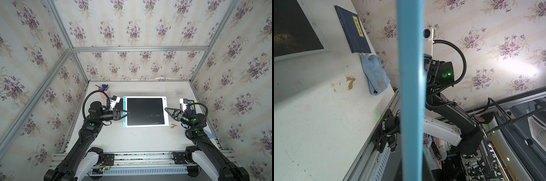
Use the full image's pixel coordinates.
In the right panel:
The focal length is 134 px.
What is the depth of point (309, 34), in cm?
38.2
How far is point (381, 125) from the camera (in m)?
0.55
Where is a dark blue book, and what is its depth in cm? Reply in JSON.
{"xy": [353, 31], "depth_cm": 58.2}
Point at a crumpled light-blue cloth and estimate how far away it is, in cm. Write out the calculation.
Position in the image: (374, 74)
Opposite edges: (370, 55), (381, 92)
Size in pixels = sqrt((381 - 370)^2 + (92 - 55)^2) = 39 px
True size ≈ 16.9 cm
Depth = focal length * true size / size in pixels = 134 * 16.9 / 39 = 58.1 cm
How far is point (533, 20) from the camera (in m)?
0.68
